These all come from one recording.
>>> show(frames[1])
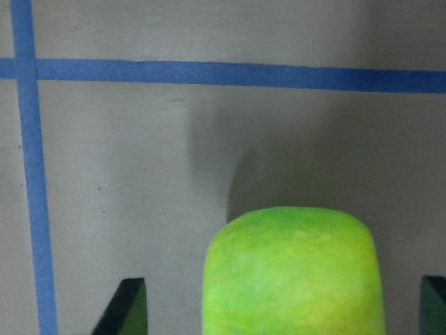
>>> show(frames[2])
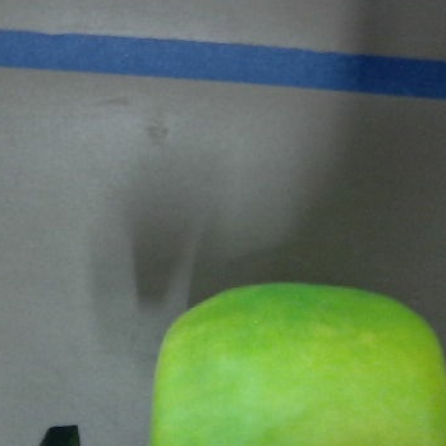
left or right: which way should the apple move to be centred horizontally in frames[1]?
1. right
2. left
2. left
